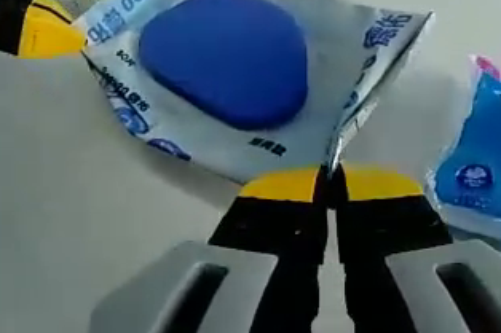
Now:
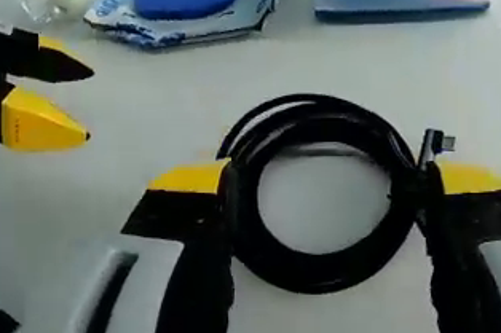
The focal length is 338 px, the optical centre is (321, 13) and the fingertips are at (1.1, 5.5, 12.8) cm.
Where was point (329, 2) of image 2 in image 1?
[447, 213]
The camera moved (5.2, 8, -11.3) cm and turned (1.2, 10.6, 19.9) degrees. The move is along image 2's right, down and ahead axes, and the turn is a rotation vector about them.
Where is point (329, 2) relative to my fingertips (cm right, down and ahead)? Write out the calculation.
Match in image 1: (447, 213)
Lens distortion: too large to triangulate
Estimated depth ≈ 26.0 cm
Right of the camera = (x - centre x) * depth / focal length = (329 - 321) * 26.0 / 338 = 0.6 cm
Down from the camera = (y - centre y) * depth / focal length = (2 - 13) * 26.0 / 338 = -0.8 cm
From the fingertips = (right, down, depth) - fingertips = (0.6, -0.8, 26.0) - (1.1, 5.5, 12.8) = (-0.5, -6.3, 13.2) cm
Would closing now pinch that exact spot? no
